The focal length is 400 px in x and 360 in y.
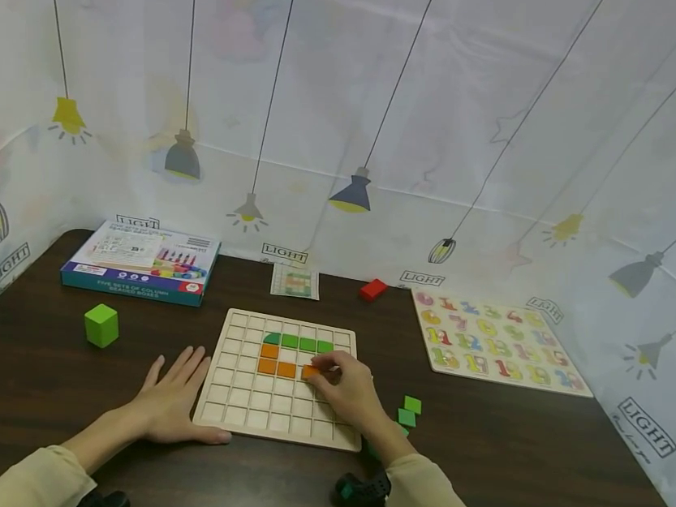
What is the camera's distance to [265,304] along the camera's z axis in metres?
0.718

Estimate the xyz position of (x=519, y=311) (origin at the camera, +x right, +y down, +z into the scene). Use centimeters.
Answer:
(38.7, 13.7, 89.4)

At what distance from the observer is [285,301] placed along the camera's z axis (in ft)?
2.420

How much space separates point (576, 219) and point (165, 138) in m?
0.729

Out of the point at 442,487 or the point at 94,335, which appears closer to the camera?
the point at 442,487

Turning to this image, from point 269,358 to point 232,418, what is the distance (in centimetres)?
11.6

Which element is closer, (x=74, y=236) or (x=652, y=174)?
(x=652, y=174)

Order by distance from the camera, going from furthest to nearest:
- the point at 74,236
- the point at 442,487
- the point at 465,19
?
1. the point at 74,236
2. the point at 465,19
3. the point at 442,487

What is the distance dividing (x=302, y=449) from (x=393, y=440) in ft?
0.394

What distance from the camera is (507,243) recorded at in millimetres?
775

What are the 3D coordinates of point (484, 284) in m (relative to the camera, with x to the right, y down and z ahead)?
(0.303, 0.071, 0.858)

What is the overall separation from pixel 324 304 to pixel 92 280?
40.1cm

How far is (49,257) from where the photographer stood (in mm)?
694

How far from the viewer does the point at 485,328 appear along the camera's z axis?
81.2cm

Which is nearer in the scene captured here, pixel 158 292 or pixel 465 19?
pixel 465 19

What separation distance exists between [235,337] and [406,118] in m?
0.462

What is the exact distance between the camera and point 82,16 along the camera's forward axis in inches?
20.29

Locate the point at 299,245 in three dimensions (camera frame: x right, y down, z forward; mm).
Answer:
(-77, -18, 788)

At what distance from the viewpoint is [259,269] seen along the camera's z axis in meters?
0.801

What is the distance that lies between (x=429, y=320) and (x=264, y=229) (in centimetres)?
37.4

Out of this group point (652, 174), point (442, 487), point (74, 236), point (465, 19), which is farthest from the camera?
point (74, 236)

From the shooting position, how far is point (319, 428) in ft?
1.791

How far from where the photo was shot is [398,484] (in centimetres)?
43.9
